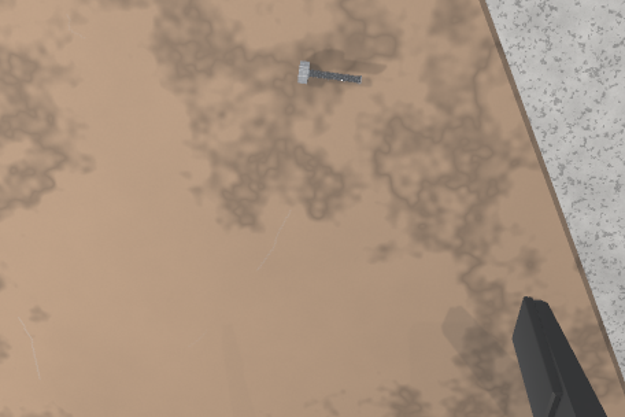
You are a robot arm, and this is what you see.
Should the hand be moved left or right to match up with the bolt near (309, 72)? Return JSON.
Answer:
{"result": "right"}
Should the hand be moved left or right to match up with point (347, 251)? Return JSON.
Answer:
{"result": "right"}
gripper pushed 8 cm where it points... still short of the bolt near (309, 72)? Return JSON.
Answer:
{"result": true}
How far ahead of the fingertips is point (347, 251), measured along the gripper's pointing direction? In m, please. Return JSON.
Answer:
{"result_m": 0.103}
